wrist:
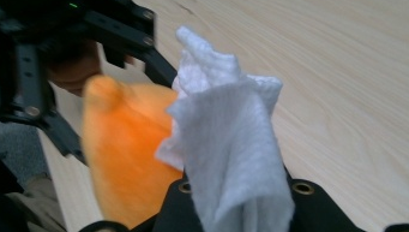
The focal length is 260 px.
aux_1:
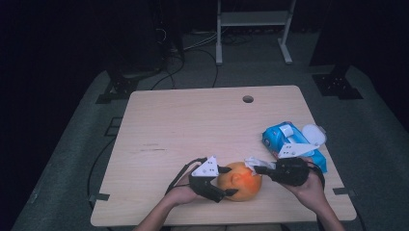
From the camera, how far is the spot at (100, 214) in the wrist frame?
221 mm
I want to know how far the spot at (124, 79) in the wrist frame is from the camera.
337 mm
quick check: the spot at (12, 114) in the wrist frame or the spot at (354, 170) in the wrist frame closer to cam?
the spot at (12, 114) in the wrist frame
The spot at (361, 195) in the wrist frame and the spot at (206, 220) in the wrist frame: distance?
188 mm
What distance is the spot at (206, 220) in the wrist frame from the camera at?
60 mm
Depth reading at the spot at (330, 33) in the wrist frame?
330 mm
